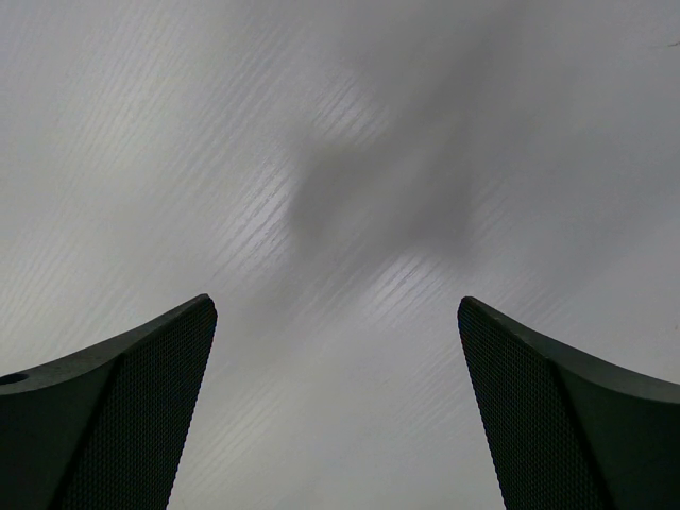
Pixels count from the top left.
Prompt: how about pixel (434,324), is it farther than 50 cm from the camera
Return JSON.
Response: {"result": false}

